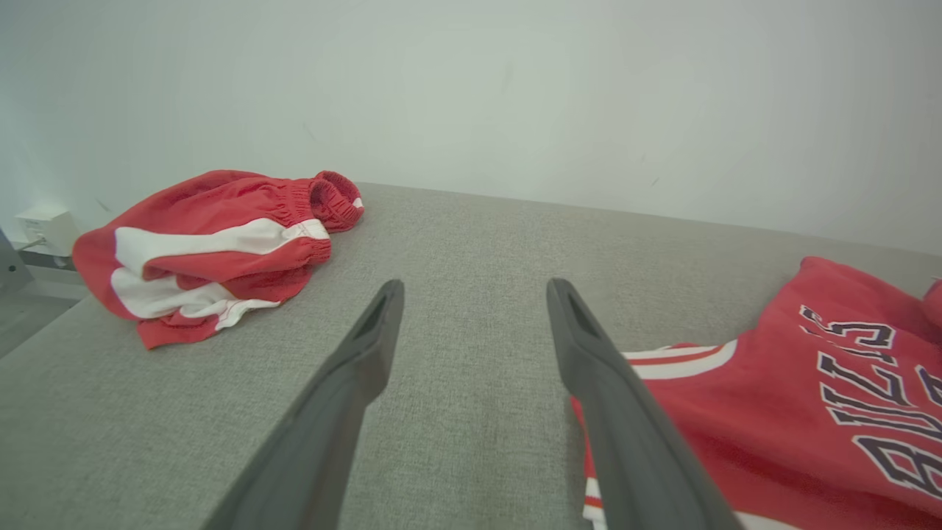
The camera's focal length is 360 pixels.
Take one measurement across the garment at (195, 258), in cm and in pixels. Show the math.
Real size: about 22.8 cm
Edge pixels: (101, 302), (355, 185)
Size in the image = sqrt((355 - 101)^2 + (302 - 185)^2) = 280 px
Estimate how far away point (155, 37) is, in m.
0.512
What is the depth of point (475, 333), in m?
0.237
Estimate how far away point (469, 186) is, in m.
0.612
